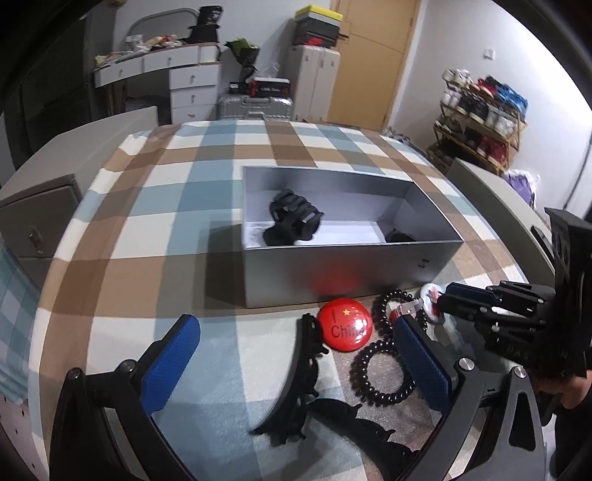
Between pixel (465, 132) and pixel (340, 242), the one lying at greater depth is pixel (465, 132).
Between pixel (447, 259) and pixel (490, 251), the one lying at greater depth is pixel (490, 251).
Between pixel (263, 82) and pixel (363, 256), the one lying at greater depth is pixel (263, 82).
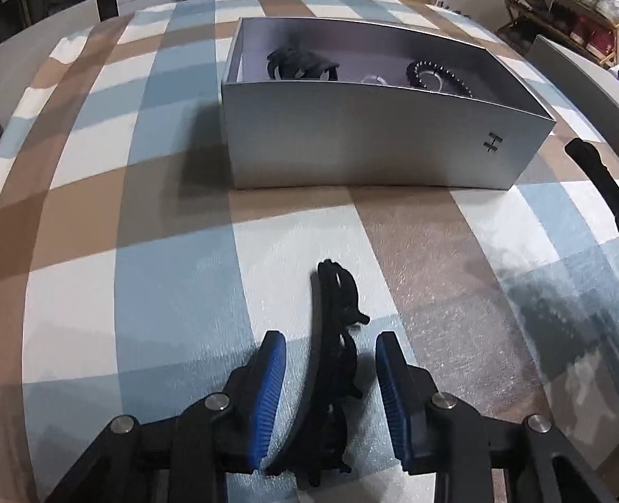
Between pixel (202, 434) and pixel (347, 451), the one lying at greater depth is pixel (347, 451).
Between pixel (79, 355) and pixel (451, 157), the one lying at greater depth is pixel (451, 157).
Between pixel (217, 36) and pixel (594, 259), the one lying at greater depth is pixel (217, 36).
